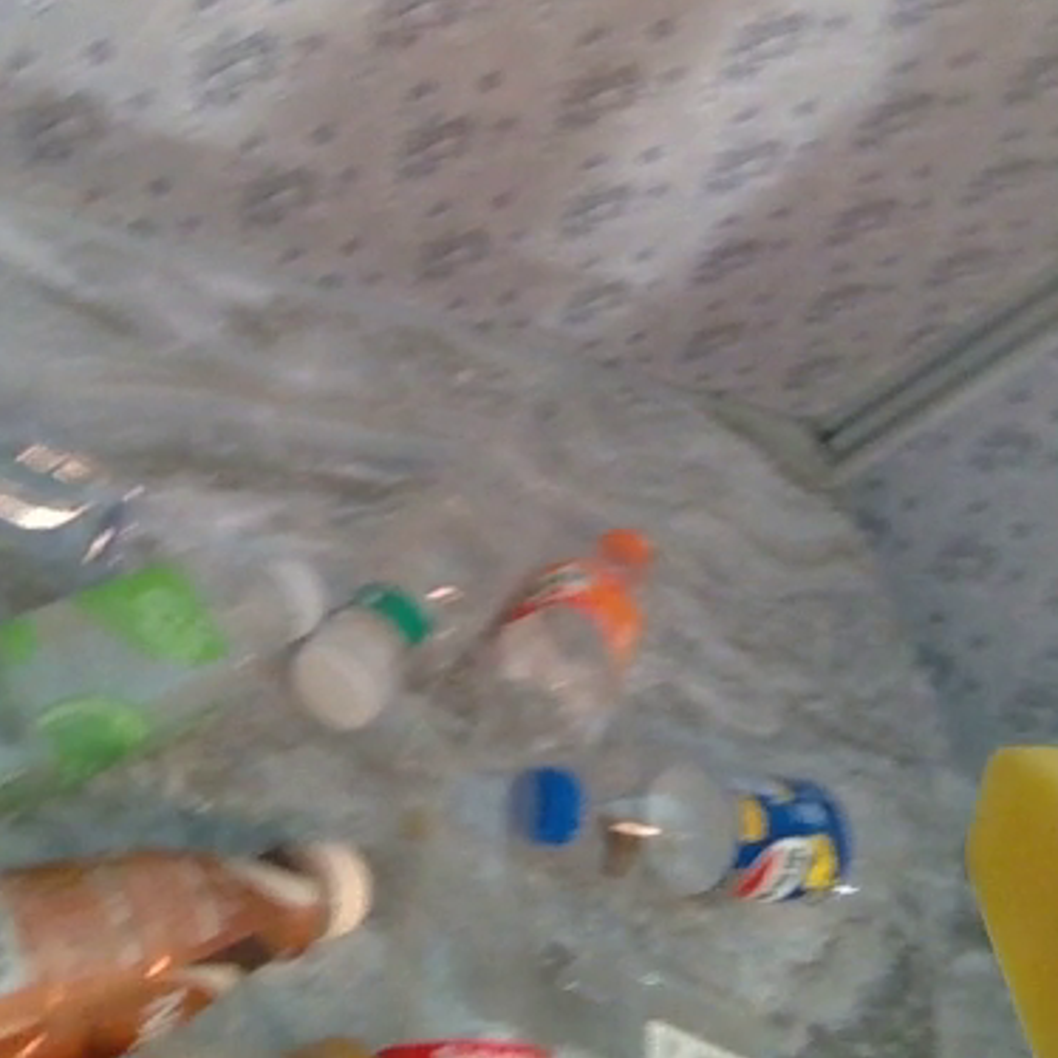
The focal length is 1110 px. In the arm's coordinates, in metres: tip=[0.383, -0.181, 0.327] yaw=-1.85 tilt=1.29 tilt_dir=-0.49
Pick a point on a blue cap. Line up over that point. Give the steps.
Blue cap: pixel (547, 796)
Where the gripper would land: left of the image
Gap right in the image ≈ 0.239 m
Gap up in the image ≈ 0.161 m
Image right, in the arm's axes = (cos(yaw), sin(yaw)) = (cos(-1.85), sin(-1.85)) = (-0.276, -0.961)
Image up, in the arm's axes = (-sin(yaw), cos(yaw)) = (0.961, -0.276)
Move = gap right * image right + gap up * image up = 0.239 * (-0.276, -0.961) + 0.161 * (0.961, -0.276) = (0.089, -0.274) m
Goal = tip + move = (0.383, -0.181) + (0.089, -0.274) = (0.472, -0.455) m
Distance to move = sqrt(0.089^2 + (-0.274)^2) = 0.288 m
Lined up before the move (within 0.02 m)? 0.288 >= 0.02, so no
